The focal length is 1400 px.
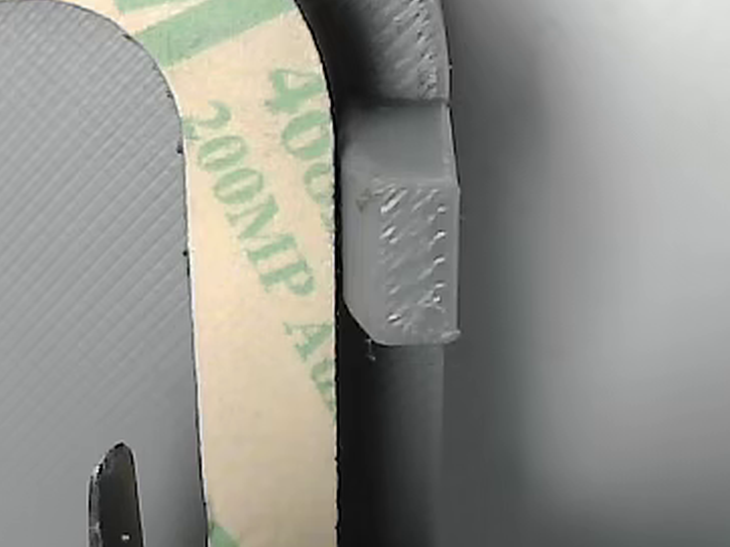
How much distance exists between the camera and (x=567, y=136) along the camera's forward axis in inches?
6.42

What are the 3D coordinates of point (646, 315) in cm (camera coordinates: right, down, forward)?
(3.5, 0.5, 17.2)

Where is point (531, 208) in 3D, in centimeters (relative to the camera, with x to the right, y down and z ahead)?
(2.0, -0.8, 16.7)

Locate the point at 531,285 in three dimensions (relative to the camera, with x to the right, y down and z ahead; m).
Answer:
(0.020, 0.001, 0.171)

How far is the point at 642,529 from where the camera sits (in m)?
0.18

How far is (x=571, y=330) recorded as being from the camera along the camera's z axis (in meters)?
0.17

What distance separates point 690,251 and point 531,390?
0.089ft

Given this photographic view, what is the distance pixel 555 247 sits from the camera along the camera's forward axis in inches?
6.64

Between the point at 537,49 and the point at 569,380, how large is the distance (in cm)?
4.3

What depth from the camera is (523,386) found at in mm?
176

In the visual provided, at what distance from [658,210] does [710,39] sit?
0.074 ft

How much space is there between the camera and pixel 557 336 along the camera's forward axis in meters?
0.17

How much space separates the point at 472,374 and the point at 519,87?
0.04 meters

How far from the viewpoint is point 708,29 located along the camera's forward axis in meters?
0.16

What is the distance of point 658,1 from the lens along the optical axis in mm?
157

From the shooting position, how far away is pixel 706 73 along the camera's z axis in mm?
160
